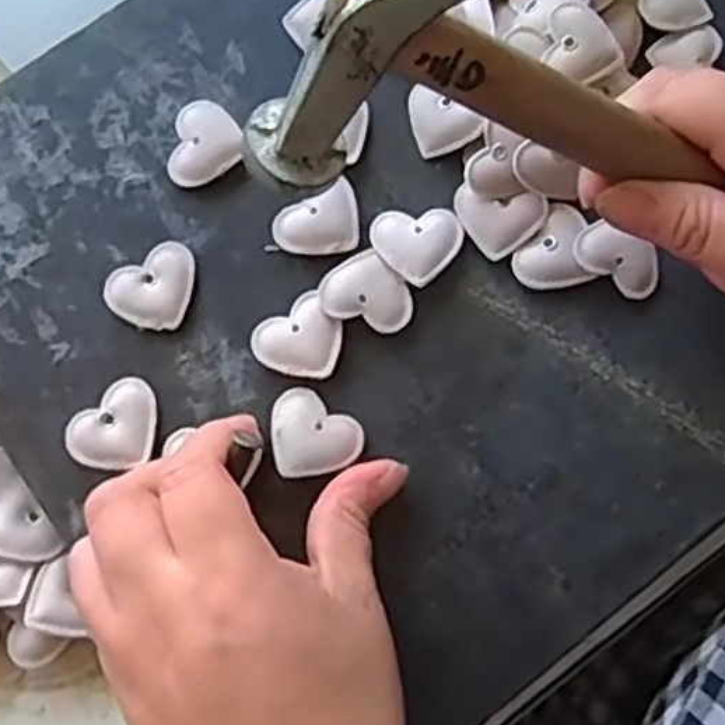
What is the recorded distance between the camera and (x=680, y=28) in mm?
326

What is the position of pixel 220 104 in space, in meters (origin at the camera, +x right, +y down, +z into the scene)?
(-0.056, -0.103, 0.340)

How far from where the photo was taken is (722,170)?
0.258m

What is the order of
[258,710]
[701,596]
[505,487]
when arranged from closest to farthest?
[258,710], [505,487], [701,596]

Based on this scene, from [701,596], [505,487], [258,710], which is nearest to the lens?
[258,710]

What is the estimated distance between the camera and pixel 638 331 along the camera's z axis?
0.325m

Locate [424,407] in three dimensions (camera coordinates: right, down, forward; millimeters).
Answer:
(23, 15, 325)

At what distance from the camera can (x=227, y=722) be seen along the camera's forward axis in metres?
0.253

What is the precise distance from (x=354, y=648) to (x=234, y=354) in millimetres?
115

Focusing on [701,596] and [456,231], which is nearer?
[456,231]

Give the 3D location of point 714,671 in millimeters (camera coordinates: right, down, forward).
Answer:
(119, 102, 307)

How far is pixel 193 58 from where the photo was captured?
1.120 ft

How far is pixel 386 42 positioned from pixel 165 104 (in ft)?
0.519

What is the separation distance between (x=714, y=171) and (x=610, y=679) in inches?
8.68

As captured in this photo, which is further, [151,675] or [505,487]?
[505,487]

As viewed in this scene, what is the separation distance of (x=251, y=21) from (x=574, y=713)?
314 millimetres

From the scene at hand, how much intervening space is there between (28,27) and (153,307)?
131 mm

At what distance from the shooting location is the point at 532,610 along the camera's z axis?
1.042 feet

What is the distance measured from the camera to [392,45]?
208 millimetres

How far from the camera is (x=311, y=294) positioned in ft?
1.071

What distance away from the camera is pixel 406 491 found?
32.2 centimetres

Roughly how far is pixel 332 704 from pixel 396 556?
7.3 cm
